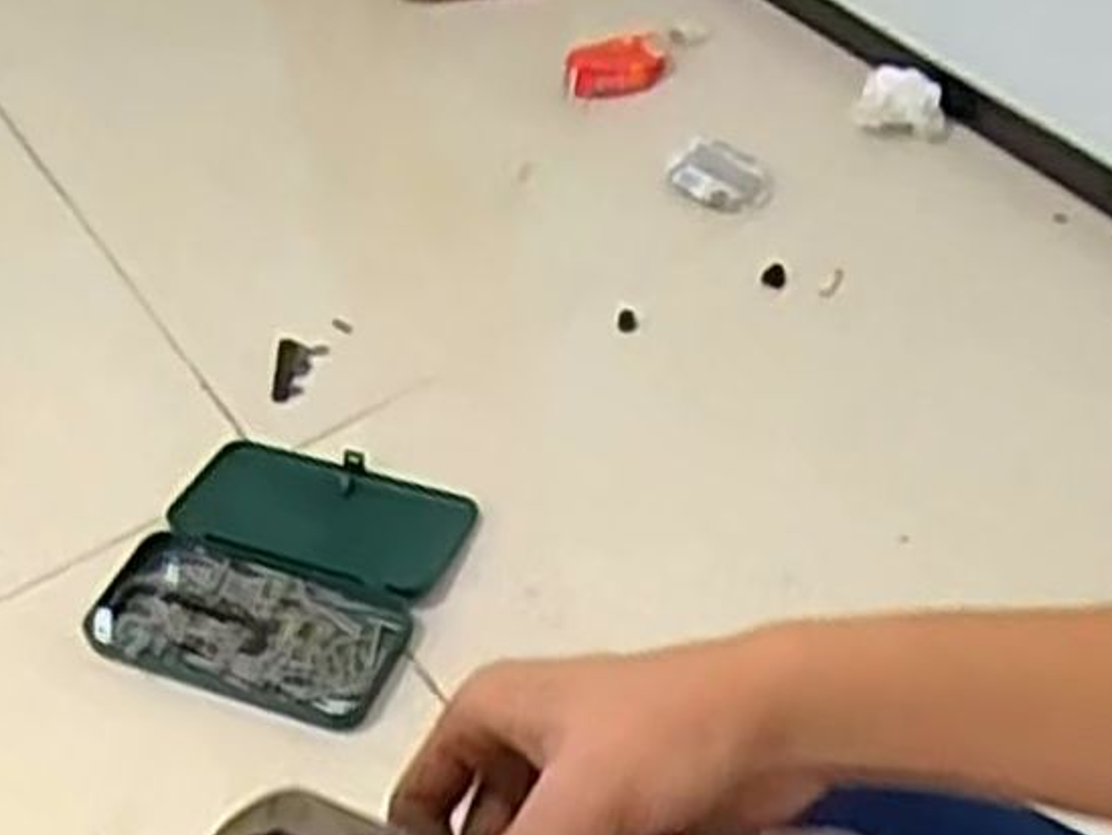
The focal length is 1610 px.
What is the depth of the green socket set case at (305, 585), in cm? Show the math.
Edge pixels: (137, 545), (406, 650)
Actual size ≈ 23.4 cm
Apparent size = √((406 - 137)² + (650 - 545)²) = 289 px
Depth = focal length · actual size / apparent size = 1610 · 23.4 / 289 = 130.4 cm
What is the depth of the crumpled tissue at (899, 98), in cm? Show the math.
Edge pixels: (853, 117), (946, 117)
Actual size ≈ 9.4 cm
Apparent size = 946 - 853 = 93 px
Depth = focal length · actual size / apparent size = 1610 · 9.4 / 93 = 162.7 cm
